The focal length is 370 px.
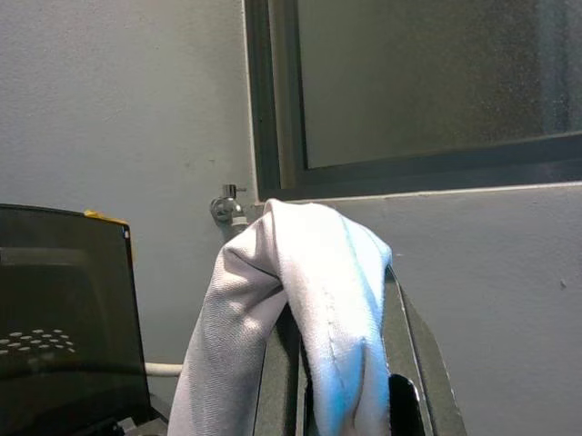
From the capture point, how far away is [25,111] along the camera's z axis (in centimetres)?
55.1

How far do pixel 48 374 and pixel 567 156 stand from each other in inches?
27.71

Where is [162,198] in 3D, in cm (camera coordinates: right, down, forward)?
(-24.8, -3.5, 69.9)

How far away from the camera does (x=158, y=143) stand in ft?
2.29

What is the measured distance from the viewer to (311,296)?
69 millimetres

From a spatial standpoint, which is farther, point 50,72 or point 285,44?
point 285,44

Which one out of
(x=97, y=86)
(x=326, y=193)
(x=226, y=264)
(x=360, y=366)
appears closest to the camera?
(x=360, y=366)

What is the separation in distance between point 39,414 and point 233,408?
0.47 meters

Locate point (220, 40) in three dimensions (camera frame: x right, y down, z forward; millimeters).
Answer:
(-160, -387, 808)

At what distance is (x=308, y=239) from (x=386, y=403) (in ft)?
0.11

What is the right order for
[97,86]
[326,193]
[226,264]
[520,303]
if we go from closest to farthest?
[226,264] < [520,303] < [97,86] < [326,193]

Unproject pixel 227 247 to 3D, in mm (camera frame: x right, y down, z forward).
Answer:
(-18, 8, 101)

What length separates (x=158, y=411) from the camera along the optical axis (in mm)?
513

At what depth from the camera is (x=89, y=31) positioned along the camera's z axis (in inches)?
24.47

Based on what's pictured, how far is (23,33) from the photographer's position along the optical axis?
0.56m

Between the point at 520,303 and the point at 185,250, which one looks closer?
the point at 520,303

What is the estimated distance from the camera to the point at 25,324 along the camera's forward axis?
1.396ft

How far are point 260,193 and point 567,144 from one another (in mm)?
581

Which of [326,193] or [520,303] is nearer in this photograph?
[520,303]

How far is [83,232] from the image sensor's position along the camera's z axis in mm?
457

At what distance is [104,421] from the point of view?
1.558 ft

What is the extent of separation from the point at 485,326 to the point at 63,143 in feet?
2.29

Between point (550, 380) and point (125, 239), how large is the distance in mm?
583
